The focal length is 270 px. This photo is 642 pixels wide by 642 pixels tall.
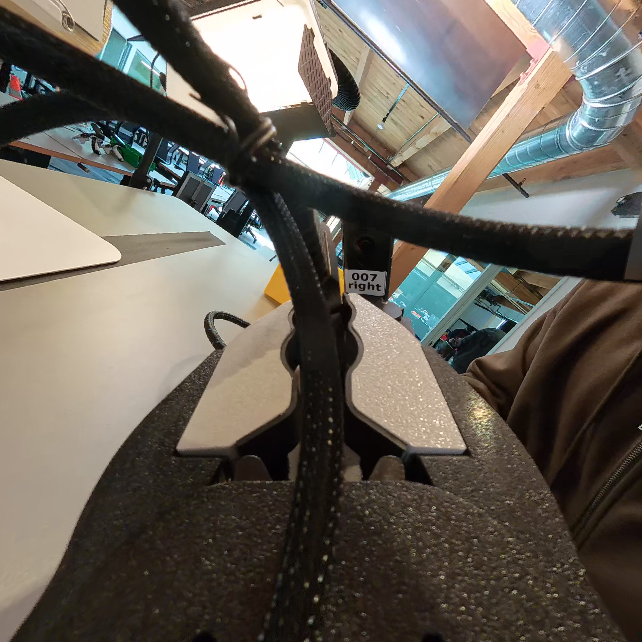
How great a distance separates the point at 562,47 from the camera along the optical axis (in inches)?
50.89

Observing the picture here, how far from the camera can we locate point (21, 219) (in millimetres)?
237

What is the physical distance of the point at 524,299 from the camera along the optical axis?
4688 mm

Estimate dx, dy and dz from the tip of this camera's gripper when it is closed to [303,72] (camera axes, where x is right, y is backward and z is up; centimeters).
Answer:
(-2.5, -26.5, 36.7)

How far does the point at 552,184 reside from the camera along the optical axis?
2972mm

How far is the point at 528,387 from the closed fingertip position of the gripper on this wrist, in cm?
35.5

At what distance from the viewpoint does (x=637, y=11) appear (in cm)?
115.9

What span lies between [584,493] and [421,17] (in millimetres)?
2477

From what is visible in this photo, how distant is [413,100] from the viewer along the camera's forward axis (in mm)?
3829

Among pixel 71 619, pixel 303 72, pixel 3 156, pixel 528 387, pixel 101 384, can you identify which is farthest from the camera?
pixel 3 156

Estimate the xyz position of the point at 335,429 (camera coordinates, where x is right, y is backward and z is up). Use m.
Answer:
(0.003, -0.059, -0.024)

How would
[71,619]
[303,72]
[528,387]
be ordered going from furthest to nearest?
[303,72] > [528,387] > [71,619]

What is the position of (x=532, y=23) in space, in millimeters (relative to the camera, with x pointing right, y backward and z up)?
(1006, -1283, 1416)

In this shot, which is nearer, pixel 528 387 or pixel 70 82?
pixel 70 82

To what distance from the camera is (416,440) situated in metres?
0.065

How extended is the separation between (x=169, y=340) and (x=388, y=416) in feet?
0.723

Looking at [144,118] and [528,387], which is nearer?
[144,118]

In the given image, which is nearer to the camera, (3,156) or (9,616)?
(9,616)

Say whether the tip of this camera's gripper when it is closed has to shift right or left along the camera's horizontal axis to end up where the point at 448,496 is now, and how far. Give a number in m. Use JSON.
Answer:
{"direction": "right", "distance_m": 0.025}

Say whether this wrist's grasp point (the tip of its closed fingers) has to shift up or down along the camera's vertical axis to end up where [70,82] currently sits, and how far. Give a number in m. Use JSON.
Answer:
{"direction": "up", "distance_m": 0.035}

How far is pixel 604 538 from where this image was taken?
257 mm

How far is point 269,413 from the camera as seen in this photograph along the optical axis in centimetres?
7.1

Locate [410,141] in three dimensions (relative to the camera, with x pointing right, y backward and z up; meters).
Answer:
(1.508, -4.541, 3.018)

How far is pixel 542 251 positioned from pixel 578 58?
2123 millimetres

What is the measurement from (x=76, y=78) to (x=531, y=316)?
2.899m

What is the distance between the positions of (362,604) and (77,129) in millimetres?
3277

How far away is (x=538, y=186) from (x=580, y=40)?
235.7cm
